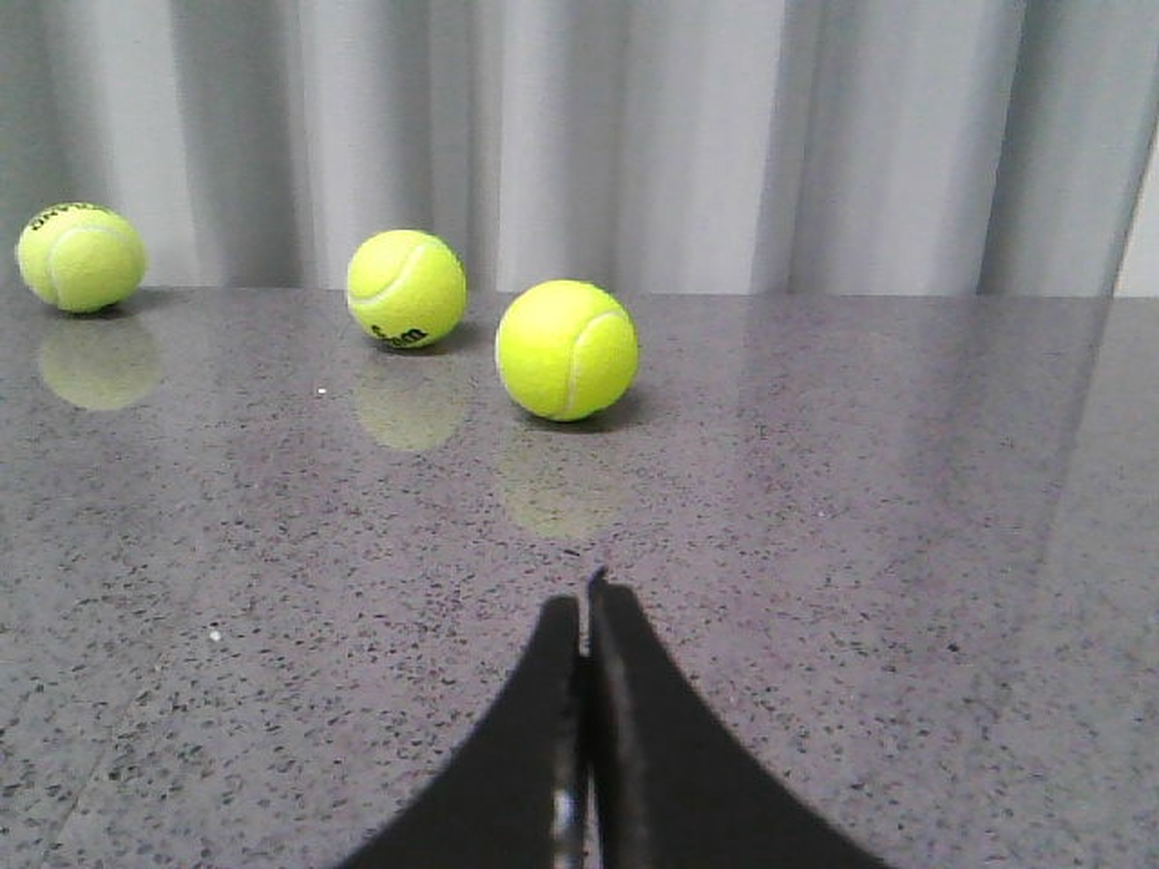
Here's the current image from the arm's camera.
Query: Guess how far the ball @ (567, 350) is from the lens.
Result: 0.399 m
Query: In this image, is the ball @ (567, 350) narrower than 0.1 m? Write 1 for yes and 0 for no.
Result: 1
